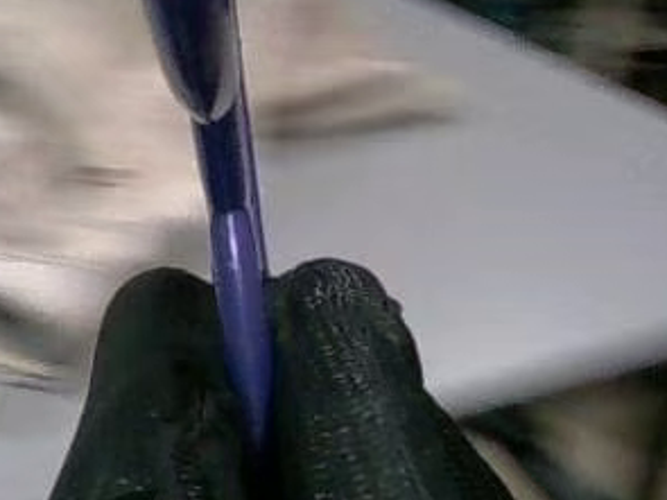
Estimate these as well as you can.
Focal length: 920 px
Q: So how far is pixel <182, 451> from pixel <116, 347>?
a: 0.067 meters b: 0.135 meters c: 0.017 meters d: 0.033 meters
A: c
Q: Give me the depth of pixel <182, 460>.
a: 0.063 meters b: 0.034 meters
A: a
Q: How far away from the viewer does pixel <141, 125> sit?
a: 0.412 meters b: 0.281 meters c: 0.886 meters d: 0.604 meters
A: a
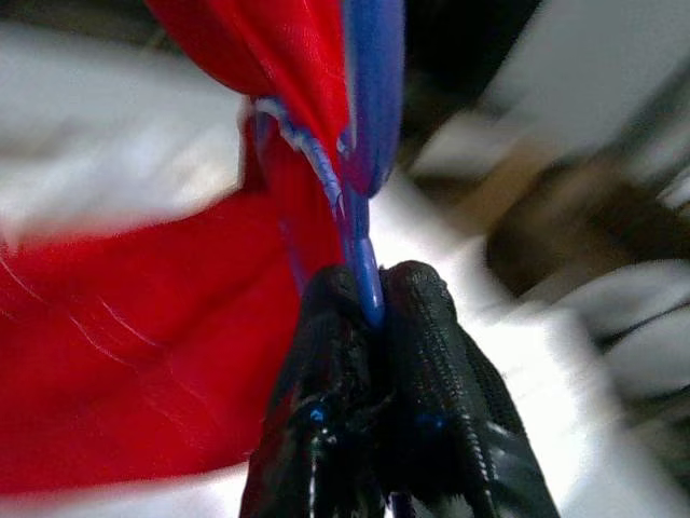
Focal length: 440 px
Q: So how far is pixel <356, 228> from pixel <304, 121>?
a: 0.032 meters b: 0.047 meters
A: b
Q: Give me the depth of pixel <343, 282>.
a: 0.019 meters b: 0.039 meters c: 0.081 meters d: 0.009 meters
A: c
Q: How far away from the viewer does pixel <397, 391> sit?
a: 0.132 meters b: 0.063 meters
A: b
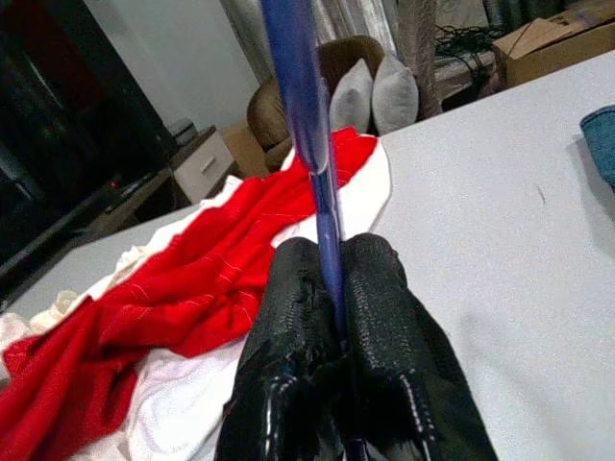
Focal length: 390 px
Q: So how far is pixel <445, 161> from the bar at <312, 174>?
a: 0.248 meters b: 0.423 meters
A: b
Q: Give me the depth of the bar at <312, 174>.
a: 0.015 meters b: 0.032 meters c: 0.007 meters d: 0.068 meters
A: d
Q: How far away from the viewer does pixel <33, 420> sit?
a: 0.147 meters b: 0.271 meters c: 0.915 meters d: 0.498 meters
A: b
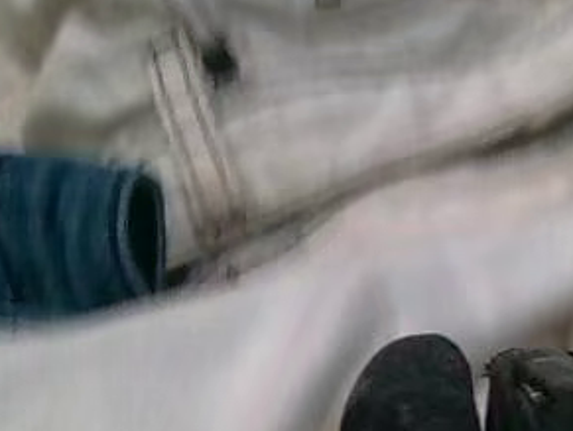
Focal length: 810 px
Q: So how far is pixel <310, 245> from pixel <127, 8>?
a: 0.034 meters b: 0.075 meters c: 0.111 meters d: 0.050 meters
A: b
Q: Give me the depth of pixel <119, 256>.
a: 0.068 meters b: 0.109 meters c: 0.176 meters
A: c
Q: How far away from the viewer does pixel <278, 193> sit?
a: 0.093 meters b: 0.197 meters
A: b
